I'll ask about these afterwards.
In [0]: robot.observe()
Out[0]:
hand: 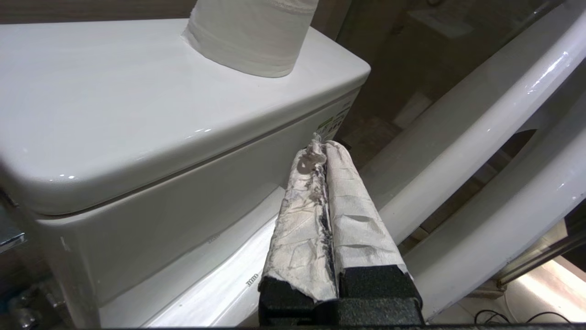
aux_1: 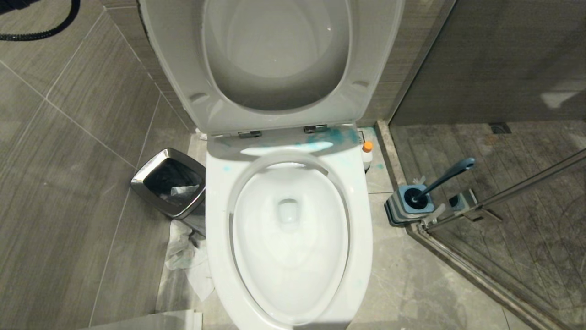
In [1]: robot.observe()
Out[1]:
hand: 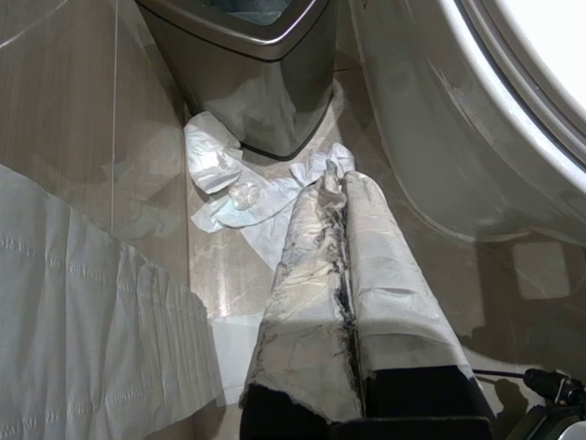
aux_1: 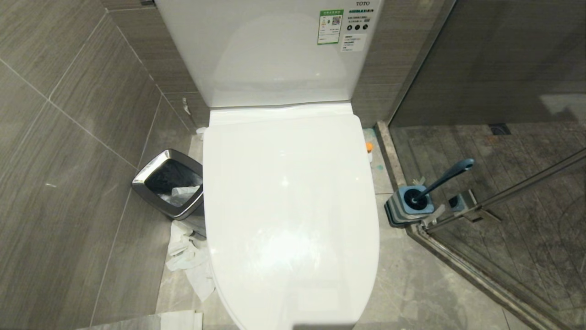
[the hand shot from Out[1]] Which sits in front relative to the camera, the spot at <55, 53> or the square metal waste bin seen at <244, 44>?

The spot at <55, 53>.

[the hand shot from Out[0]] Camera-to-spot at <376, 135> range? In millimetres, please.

About 823 mm.

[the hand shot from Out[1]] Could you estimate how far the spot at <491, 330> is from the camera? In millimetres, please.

About 667 mm.

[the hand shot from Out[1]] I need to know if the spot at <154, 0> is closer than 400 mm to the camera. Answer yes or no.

No.

